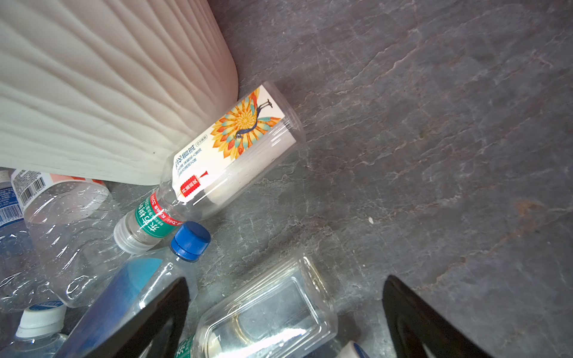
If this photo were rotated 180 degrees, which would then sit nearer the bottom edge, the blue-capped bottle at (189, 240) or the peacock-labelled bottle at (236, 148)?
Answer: The peacock-labelled bottle
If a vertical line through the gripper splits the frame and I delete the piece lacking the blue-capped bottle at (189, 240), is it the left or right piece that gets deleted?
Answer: Right
